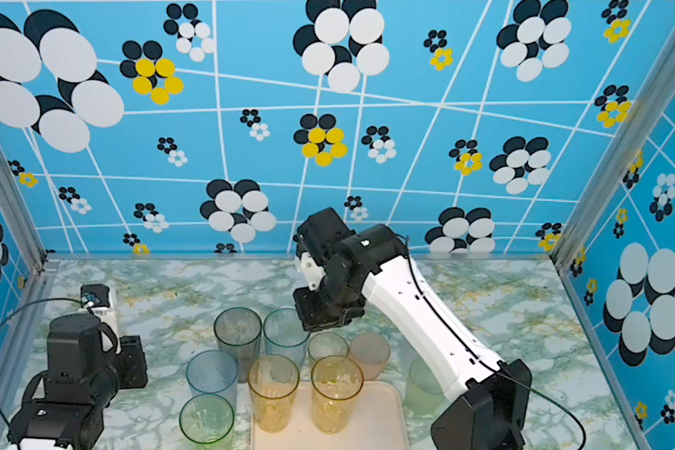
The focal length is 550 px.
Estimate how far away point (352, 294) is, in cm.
75.7
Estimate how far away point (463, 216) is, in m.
1.19
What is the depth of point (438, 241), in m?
1.24
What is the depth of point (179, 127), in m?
1.04
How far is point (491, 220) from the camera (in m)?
1.19
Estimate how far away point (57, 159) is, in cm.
107.7
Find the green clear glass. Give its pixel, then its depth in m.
(206, 422), 0.908 m
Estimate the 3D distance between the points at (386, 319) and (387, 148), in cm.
33.9
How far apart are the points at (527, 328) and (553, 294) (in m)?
0.12
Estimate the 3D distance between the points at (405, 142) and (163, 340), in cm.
61.2
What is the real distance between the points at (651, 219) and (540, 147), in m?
0.23
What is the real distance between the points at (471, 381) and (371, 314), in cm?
54.0
